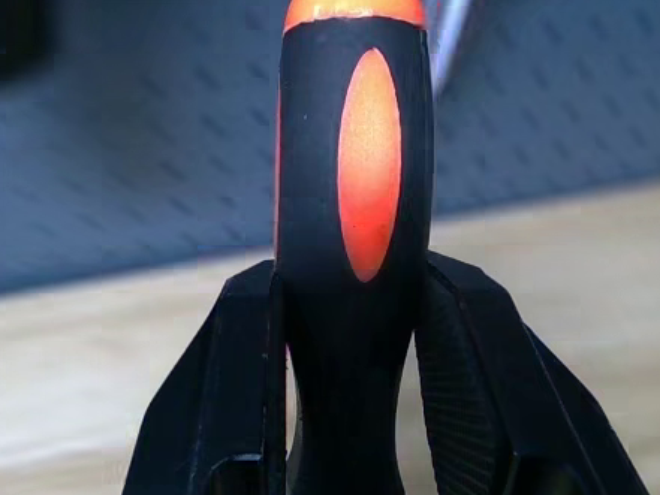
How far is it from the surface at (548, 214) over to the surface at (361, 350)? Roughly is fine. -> ~28 centimeters
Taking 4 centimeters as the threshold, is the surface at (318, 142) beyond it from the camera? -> yes
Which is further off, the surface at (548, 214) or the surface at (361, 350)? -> the surface at (548, 214)
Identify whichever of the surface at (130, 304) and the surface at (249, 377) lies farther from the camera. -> the surface at (130, 304)
